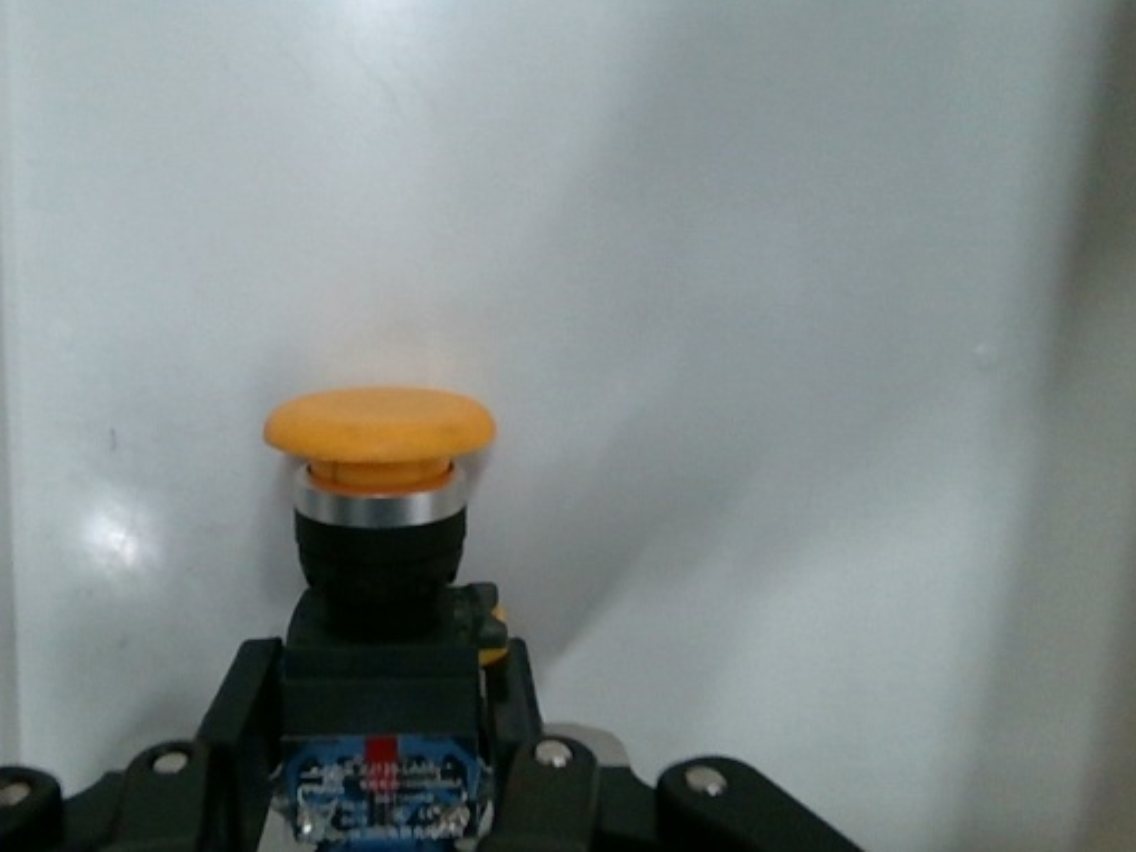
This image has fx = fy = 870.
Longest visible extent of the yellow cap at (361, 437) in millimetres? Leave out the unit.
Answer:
40
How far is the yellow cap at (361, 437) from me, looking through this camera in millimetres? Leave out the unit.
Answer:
145
